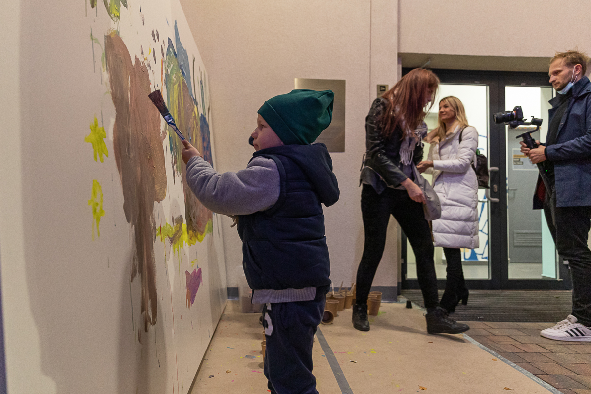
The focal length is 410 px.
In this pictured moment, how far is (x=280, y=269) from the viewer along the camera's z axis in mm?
1118

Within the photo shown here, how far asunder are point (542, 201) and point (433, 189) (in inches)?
27.1

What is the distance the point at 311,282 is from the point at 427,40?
120 inches

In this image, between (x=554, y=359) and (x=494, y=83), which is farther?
(x=494, y=83)

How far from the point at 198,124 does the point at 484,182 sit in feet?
6.96

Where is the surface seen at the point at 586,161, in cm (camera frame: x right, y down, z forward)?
(164, -20, 232)

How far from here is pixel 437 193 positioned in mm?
2952

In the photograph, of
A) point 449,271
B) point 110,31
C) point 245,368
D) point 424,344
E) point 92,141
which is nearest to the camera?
point 92,141

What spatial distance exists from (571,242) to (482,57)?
77.0 inches

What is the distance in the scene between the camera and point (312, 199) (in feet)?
3.87

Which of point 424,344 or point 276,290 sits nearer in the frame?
point 276,290

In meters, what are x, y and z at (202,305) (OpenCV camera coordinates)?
(-0.44, 0.51, 1.95)

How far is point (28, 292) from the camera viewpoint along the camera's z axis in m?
0.60

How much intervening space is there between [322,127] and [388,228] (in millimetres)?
2284

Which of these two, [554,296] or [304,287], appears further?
[554,296]

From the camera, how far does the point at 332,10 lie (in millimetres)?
3403

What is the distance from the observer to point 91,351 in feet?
2.55

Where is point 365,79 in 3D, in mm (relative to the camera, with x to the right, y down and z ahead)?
(584, -979, 3431)

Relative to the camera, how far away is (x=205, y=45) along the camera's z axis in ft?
10.9

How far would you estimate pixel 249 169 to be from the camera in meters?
1.12

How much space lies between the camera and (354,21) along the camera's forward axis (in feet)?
11.2

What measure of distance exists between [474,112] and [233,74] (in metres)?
2.31

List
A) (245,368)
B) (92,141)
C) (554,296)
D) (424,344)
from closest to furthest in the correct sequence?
(92,141) → (245,368) → (424,344) → (554,296)
